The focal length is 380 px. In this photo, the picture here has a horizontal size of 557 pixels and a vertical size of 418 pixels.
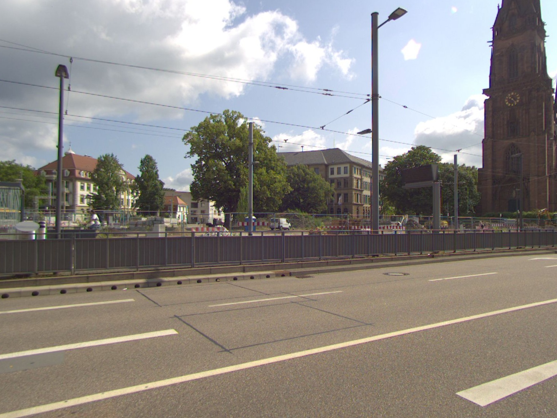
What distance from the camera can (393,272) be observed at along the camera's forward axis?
1079 cm

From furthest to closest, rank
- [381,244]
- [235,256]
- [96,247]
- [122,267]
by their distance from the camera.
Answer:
1. [381,244]
2. [235,256]
3. [122,267]
4. [96,247]

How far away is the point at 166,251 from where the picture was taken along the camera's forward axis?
984 cm

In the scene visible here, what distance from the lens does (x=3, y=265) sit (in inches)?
320

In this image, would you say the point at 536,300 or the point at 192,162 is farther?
the point at 192,162

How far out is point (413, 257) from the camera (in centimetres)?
1402

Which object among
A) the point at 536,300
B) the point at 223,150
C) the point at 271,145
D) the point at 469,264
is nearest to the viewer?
the point at 536,300

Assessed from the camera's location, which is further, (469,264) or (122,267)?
(469,264)

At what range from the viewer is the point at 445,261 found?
44.7 ft

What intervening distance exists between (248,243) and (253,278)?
1.50 metres

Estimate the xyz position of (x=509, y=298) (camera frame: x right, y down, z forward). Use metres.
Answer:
(4.19, 1.56, 6.77)

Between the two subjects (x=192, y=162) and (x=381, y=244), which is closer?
(x=381, y=244)

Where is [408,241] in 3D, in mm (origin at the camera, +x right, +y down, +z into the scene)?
(5074, 1229, 14644)

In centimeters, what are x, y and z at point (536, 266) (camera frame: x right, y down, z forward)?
(798, 172, 1154)

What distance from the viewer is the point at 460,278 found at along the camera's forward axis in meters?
9.27

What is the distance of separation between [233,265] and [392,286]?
4.50 metres

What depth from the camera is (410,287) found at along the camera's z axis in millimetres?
8106

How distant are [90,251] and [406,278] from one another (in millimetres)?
7702

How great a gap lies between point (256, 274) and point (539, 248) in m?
16.0

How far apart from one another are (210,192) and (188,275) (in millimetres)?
57127

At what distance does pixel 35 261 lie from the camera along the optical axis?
8.38 meters

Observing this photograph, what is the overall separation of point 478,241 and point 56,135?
16715 mm

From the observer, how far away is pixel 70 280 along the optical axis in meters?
8.61
